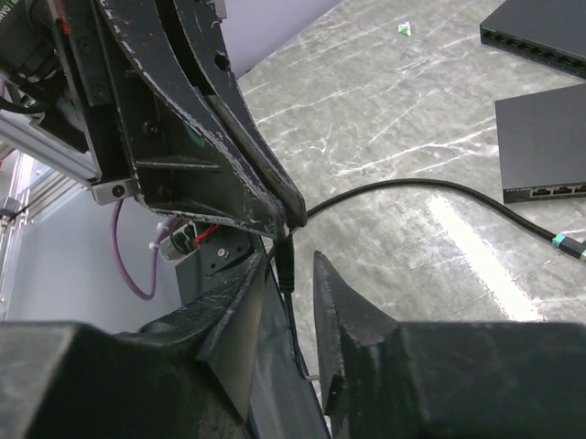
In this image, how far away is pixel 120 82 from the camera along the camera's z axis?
150mm

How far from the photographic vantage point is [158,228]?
20.95 inches

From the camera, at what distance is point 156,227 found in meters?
0.538

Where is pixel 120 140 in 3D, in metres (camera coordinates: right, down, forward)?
(-0.086, -0.037, 0.172)

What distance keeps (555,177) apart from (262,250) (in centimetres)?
29.3

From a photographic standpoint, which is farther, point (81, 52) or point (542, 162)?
point (542, 162)

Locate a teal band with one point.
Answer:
(558, 240)

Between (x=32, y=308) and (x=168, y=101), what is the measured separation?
2.134 ft

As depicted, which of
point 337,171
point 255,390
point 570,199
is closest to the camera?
point 570,199

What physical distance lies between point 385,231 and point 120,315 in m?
0.377

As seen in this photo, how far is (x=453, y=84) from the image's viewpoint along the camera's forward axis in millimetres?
407

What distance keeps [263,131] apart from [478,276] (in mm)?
352

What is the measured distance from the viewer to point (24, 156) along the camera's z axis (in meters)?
0.942

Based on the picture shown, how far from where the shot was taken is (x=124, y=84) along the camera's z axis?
0.151 m

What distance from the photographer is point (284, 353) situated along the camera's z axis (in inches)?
13.95

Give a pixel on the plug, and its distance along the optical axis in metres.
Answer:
[285, 264], 0.148 metres

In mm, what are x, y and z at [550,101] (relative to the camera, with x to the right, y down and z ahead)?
(223, -103, 317)

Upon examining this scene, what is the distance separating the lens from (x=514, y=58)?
38.4 centimetres

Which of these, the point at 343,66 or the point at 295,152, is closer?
the point at 295,152
